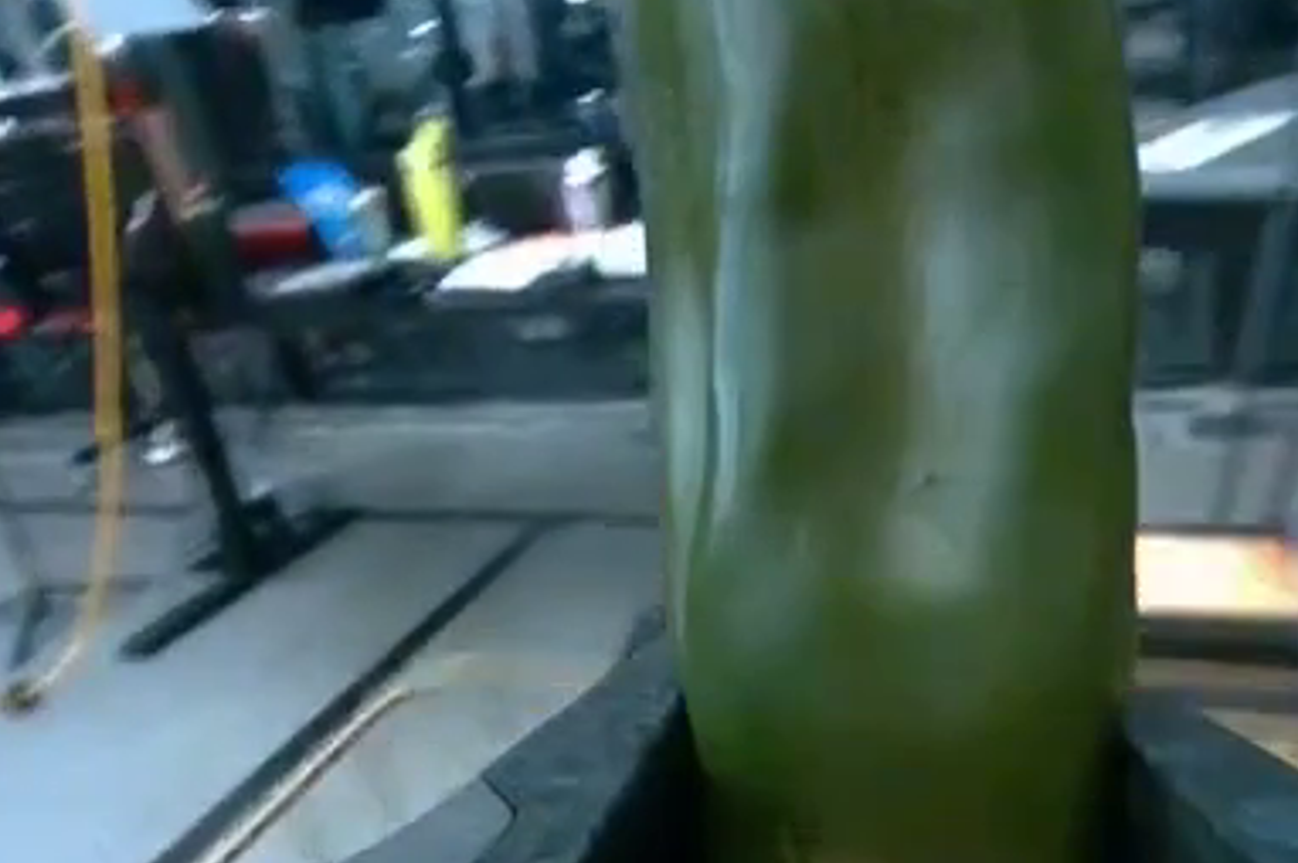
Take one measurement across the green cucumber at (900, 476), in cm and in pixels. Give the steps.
True span ≈ 3.5 cm
Endpoints: (663, 495), (1134, 458)
Span in the image = √((1134 - 663)² + (495 - 458)²) = 472 px
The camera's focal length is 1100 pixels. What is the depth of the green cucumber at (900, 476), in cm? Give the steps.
Depth = focal length · true span / span in the image = 1100 · 3.5 / 472 = 8.2 cm
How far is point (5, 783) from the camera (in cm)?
199.3
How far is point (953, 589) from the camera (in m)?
0.07
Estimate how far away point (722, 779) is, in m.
0.08
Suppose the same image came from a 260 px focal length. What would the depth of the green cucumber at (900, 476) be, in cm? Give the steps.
Depth = focal length · true span / span in the image = 260 · 3.5 / 472 = 1.9 cm
